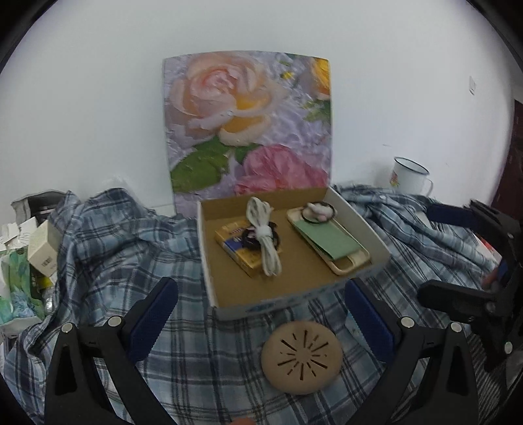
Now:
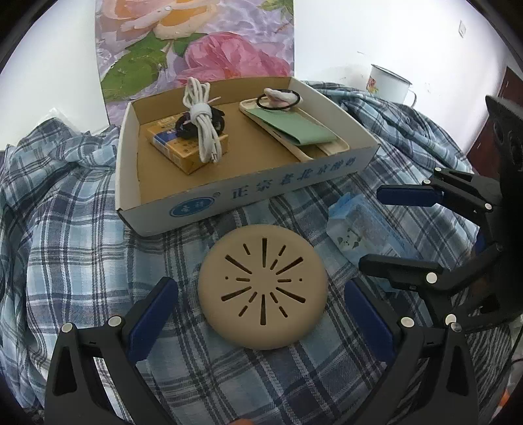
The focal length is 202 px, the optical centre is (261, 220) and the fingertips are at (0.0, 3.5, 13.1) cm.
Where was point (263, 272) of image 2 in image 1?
[303, 350]
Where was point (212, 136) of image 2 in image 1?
[274, 256]
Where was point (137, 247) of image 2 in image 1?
[217, 328]
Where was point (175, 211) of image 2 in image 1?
[249, 309]
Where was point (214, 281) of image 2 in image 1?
[273, 354]
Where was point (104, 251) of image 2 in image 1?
[184, 325]
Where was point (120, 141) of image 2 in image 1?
[199, 244]
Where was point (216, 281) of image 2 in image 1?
[274, 354]
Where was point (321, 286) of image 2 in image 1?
[338, 359]
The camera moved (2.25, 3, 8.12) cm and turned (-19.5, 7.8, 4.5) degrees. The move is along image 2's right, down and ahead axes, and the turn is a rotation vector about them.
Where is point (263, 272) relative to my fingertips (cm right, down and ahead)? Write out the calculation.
In image 1: (303, 350)
Lens distortion: too large to triangulate
Depth by eye ~ 11.9 cm
Right of the camera = (x - centre x) * depth / focal length = (263 - 261) * 11.9 / 202 = 0.1 cm
Down from the camera = (y - centre y) * depth / focal length = (272 - 220) * 11.9 / 202 = 3.1 cm
Offset = (right, down, depth) - fingertips = (0.1, 3.1, 11.9) - (0.0, 3.5, 13.1) = (0.1, -0.4, -1.2) cm
Would the fingertips close on that exact spot? yes
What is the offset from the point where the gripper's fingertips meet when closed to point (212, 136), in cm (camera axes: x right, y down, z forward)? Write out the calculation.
In image 1: (274, 256)
Lens distortion: too large to triangulate
Depth by eye ~ 14.7 cm
Right of the camera ~ -3.9 cm
Down from the camera ~ -6.7 cm
Offset = (right, down, depth) - fingertips = (-3.9, -6.7, 14.7) - (0.0, 3.5, 13.1) = (-3.9, -10.2, 1.6) cm
Would the fingertips close on that exact spot? no
